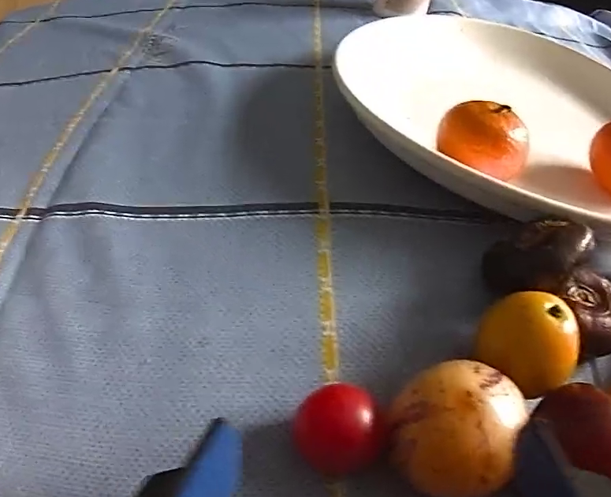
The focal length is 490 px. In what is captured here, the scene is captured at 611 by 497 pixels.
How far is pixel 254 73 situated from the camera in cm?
32.7

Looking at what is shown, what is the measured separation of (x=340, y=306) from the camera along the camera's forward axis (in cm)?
18.5

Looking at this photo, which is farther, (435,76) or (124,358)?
(435,76)

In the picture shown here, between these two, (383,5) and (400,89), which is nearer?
(400,89)

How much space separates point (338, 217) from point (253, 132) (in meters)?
0.085

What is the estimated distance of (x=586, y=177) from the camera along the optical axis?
9.85 inches

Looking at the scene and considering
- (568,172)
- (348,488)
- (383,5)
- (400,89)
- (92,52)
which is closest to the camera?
(348,488)

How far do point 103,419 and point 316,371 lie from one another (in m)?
0.077

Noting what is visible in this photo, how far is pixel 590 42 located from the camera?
48.1 centimetres

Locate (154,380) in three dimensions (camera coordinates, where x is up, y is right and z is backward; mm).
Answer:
(-45, -54, -161)

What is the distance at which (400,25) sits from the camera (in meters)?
0.328

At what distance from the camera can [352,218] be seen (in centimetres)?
22.0

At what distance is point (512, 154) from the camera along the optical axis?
0.210 m

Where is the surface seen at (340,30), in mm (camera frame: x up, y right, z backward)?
(197, 25, -405)

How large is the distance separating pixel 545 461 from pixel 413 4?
1.471 feet

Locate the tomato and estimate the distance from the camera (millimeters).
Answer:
(339, 424), 129 millimeters

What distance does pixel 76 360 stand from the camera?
165 mm

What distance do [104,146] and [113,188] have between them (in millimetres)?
44
